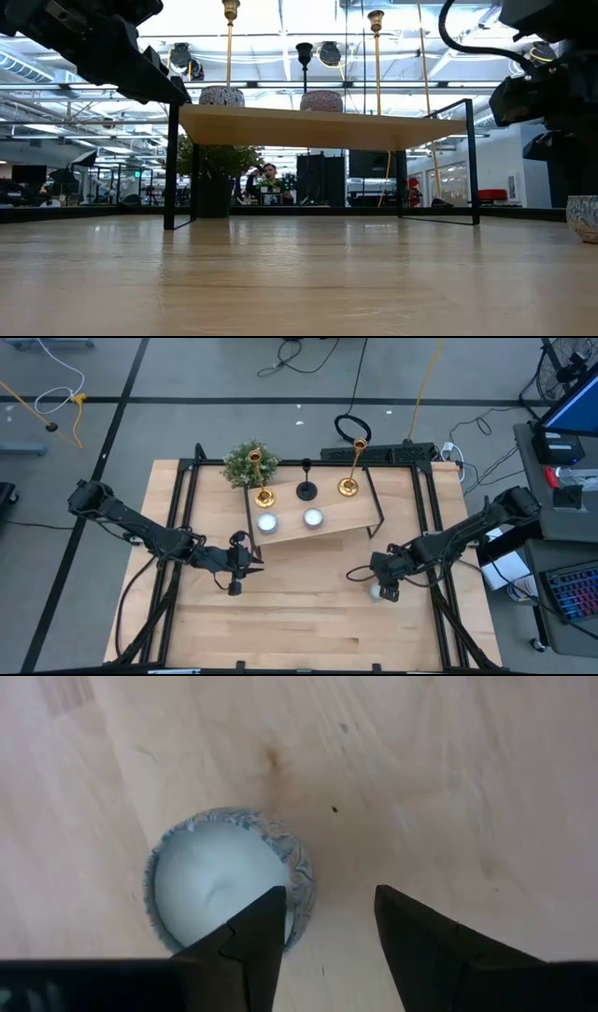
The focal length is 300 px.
The alignment correction needed for the small patterned candle cup located at 229,877 in the end effector's frame is 1.5 inches left and 0.1 inches up.
The distance from the camera to the small patterned candle cup located at 229,877 is 4.5 inches.
